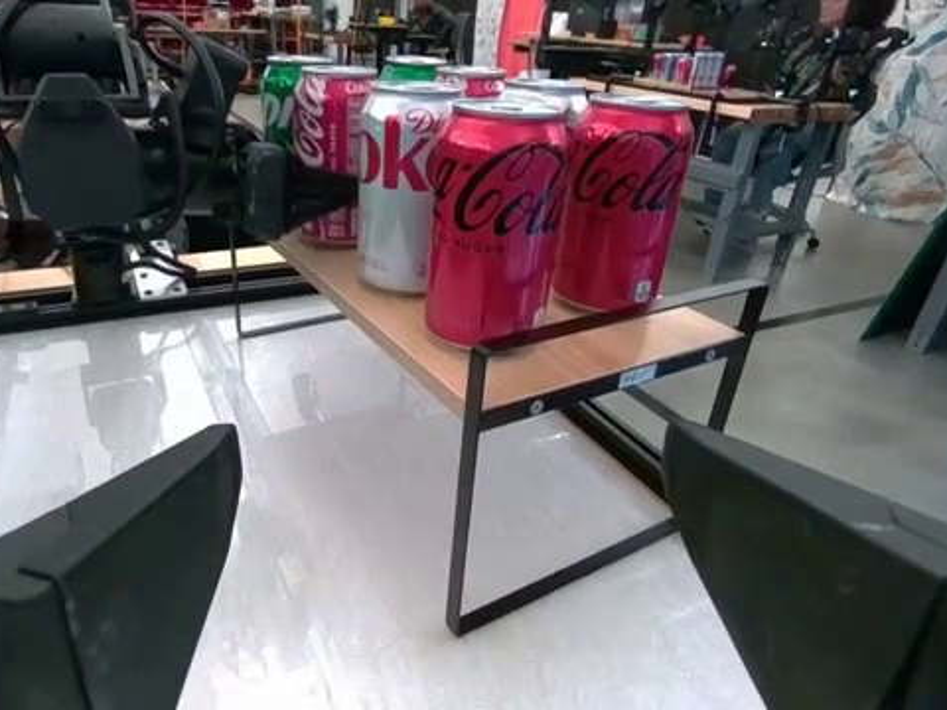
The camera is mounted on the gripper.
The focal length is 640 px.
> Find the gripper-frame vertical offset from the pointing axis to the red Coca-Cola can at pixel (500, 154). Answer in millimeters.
up 40 mm
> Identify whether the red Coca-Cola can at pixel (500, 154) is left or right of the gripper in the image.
right
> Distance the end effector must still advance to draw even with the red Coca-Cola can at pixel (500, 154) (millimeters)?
205 mm
